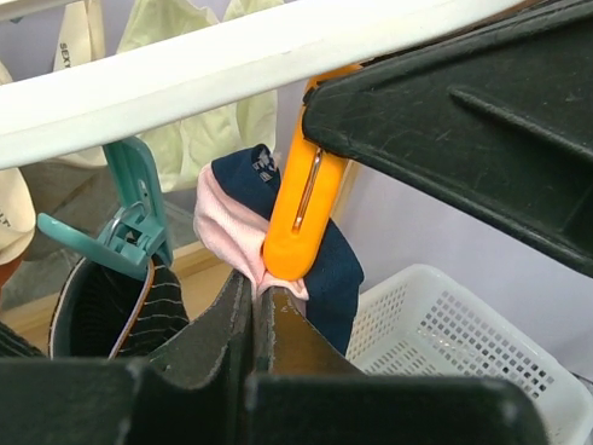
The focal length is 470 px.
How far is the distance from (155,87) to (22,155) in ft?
0.10

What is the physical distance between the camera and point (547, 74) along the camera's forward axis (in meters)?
0.10

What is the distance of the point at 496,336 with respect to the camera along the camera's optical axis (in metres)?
0.60

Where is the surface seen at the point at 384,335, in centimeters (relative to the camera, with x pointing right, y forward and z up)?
(12.1, 65.4, -15.5)

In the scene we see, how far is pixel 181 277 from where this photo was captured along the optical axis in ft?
2.15

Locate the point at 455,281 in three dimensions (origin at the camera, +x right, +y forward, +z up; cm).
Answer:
(23.1, 69.1, -8.5)

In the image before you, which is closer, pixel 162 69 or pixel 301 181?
pixel 162 69

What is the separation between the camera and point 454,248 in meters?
0.67

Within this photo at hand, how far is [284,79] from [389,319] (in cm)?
58.0

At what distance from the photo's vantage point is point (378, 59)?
10.9cm

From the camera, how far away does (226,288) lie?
12.5 cm

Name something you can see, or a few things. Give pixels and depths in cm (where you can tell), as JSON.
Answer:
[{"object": "hanger", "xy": [138, 77]}, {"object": "orange peg", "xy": [301, 214], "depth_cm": 12.2}]

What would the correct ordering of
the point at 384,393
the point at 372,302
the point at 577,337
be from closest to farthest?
the point at 384,393 → the point at 372,302 → the point at 577,337

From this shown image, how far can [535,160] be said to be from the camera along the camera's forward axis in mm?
107

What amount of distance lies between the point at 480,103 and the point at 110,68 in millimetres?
78

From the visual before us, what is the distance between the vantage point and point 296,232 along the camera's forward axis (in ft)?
0.41

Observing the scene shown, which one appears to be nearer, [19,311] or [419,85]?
[419,85]

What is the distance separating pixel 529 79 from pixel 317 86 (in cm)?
4.6
